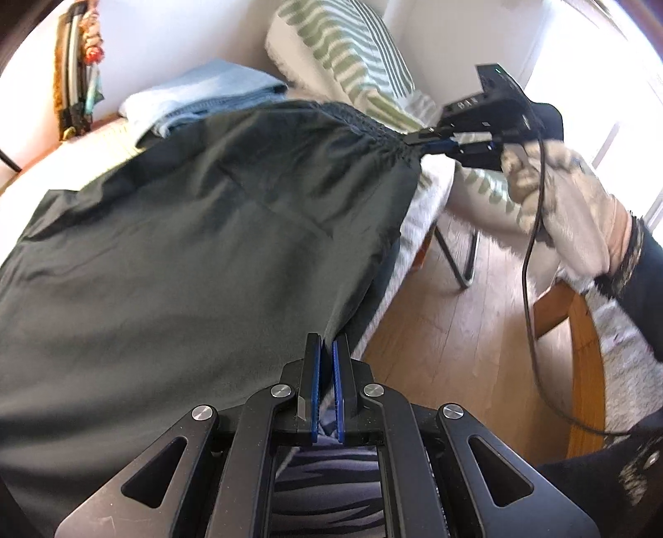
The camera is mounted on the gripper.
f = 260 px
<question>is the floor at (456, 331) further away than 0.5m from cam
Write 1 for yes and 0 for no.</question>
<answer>1</answer>
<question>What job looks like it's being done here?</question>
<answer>Handling or folding clothes</answer>
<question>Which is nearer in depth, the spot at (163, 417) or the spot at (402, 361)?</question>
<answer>The spot at (163, 417) is nearer the lens.</answer>
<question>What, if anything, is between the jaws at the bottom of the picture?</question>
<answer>The edge of a dark grey garment</answer>
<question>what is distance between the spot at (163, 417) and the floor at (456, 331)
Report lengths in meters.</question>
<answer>About 0.949m, straight-line.</answer>
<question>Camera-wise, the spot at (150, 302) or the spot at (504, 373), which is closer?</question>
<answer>The spot at (150, 302), by the look of it.</answer>
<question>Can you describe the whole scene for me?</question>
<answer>A large dark grey garment with a gathered edge is spread out in a bright room, with a black gripper at the bottom of the view and a gloved hand holding another black gripper on the right. Behind it are some folded blue fabric and a green and white striped pillow. A wooden floor and a piece of wooden furniture can be seen on the right.</answer>
